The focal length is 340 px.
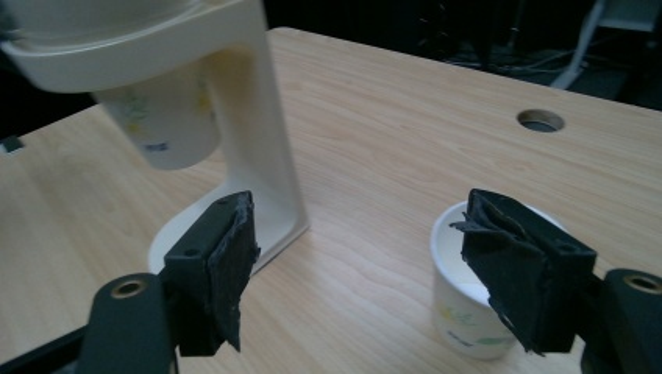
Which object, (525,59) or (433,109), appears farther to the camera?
(525,59)

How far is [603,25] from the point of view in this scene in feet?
5.17

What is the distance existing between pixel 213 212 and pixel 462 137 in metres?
0.35

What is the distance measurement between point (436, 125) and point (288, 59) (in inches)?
12.21

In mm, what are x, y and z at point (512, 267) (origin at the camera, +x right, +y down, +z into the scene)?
(42, 19, 78)

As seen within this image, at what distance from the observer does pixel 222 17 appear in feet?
0.56

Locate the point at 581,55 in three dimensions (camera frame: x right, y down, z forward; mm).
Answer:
(1235, -647, 1655)

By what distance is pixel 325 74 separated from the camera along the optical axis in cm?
53.3

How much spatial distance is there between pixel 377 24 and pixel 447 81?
4.233 ft

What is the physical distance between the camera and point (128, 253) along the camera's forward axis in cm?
30.2

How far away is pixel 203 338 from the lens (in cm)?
7.0

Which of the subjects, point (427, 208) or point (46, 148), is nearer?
point (427, 208)

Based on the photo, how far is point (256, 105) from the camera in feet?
0.73

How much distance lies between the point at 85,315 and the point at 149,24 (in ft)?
0.76

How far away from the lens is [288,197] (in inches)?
10.86

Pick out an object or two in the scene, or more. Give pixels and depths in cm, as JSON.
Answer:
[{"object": "lowest cup", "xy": [160, 123], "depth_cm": 19.3}, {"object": "white stand", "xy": [258, 156], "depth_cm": 26.9}]

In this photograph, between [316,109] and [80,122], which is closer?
[316,109]

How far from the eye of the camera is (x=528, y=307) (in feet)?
0.24
